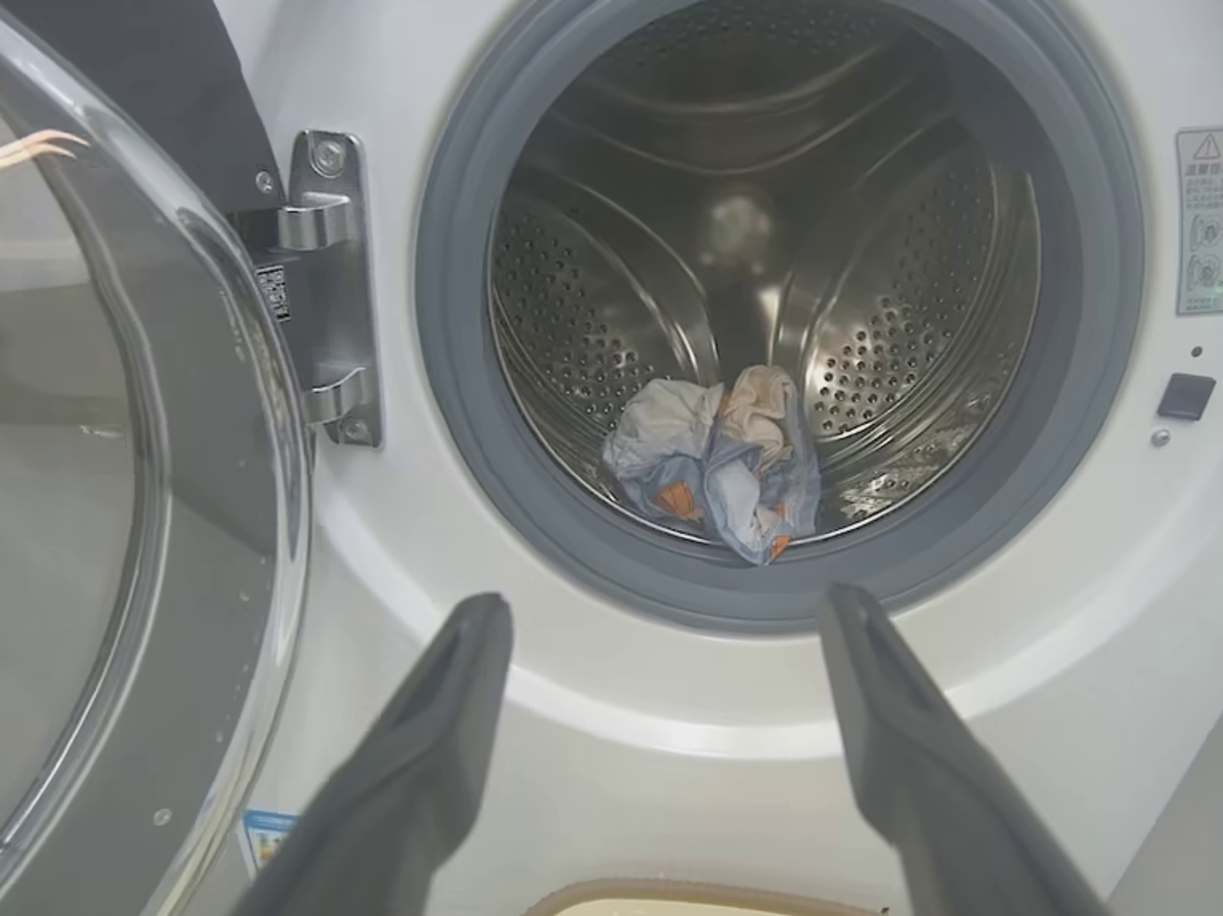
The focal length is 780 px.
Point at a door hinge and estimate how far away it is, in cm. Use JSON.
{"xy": [328, 288], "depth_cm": 32.8}
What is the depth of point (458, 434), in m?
0.374
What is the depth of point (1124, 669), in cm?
42.2
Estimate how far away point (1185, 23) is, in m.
0.294
